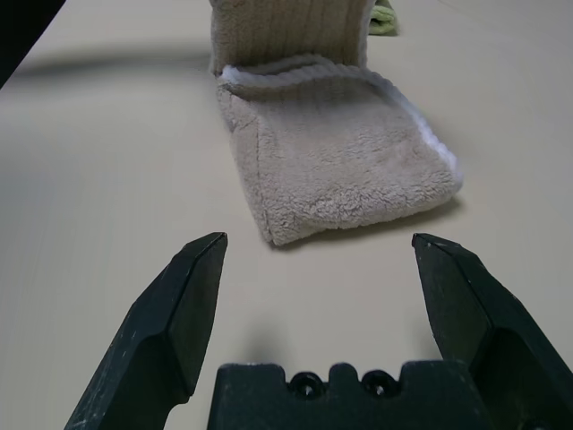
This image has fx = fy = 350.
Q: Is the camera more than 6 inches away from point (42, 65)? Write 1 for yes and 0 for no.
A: 1
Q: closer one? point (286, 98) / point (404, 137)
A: Point (404, 137) is nearer.
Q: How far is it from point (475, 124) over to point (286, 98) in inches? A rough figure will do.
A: My estimate is 7 inches.
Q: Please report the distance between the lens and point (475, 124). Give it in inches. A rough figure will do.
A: It's 12 inches away.
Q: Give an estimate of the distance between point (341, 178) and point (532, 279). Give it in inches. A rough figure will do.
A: Close to 5 inches.
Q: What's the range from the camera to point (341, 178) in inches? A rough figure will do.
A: Somewhere near 8 inches.
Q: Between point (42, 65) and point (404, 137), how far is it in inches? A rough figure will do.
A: approx 14 inches
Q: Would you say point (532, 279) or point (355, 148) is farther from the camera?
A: Point (355, 148) is deeper.
